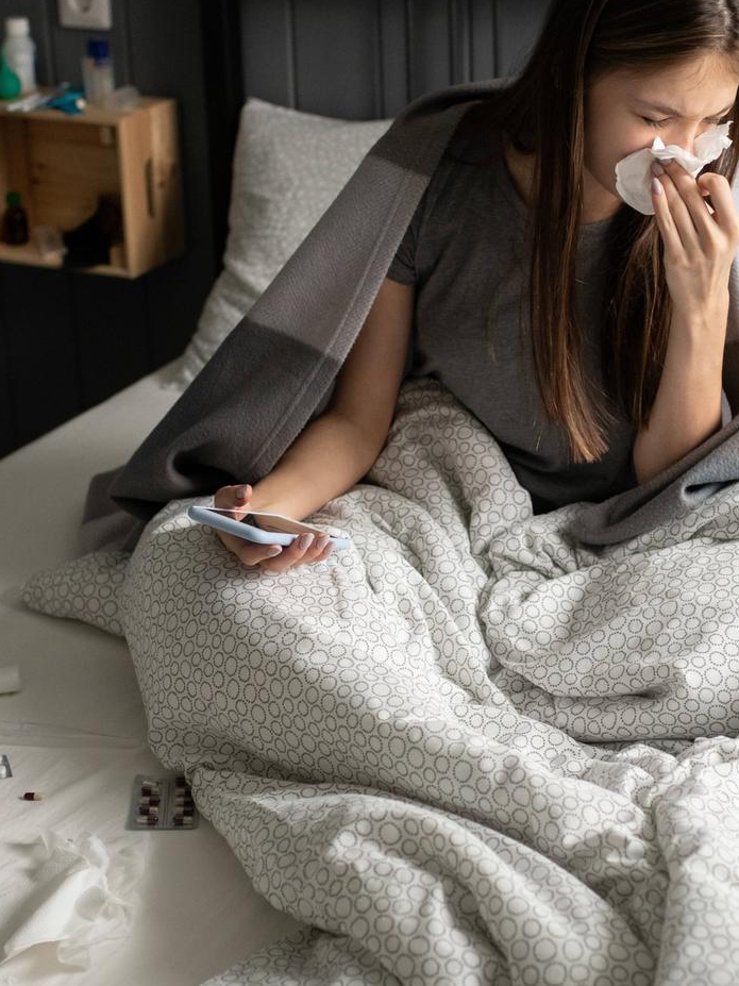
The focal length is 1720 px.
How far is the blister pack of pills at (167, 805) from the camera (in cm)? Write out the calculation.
Edge pixels: (129, 813), (197, 813)
Actual span: about 5.8 cm
Span in pixels = 197 - 129 = 68 px
Depth = focal length * actual span / span in pixels = 1720 * 5.8 / 68 = 146.7 cm
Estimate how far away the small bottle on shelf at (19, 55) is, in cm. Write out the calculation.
Edge pixels: (17, 16), (21, 94)
Actual span: about 12.0 cm
Span in pixels = sqrt((21 - 17)^2 + (94 - 16)^2) = 78 px
Depth = focal length * actual span / span in pixels = 1720 * 12.0 / 78 = 264.6 cm
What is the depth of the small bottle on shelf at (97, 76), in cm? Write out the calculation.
Edge pixels: (96, 37), (101, 107)
Actual span: about 10.5 cm
Span in pixels = sqrt((101 - 96)^2 + (107 - 37)^2) = 70 px
Depth = focal length * actual span / span in pixels = 1720 * 10.5 / 70 = 258.0 cm
